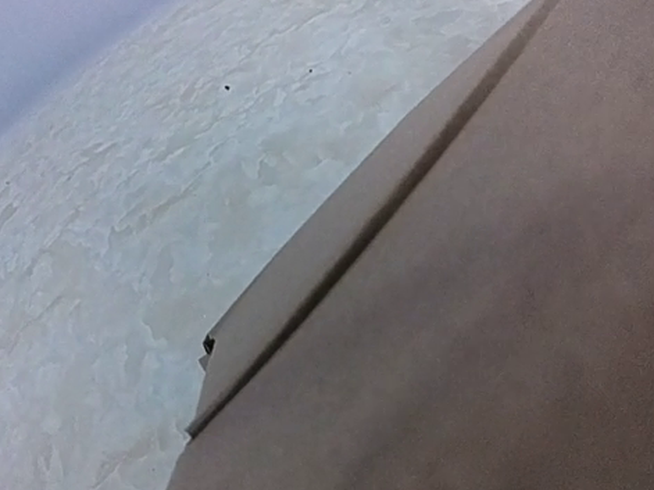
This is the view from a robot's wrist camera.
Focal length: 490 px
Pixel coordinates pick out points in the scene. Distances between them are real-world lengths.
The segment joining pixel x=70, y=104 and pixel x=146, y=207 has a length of 0.252 meters.
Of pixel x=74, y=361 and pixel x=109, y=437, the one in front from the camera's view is pixel x=109, y=437.
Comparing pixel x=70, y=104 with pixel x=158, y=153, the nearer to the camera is pixel x=158, y=153.
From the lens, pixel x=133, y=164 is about 0.329 meters away.
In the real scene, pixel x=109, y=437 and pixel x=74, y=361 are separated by 0.059 meters, point to point.
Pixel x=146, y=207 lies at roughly 0.294 meters from the camera.
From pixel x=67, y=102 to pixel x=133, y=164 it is 0.214 meters.
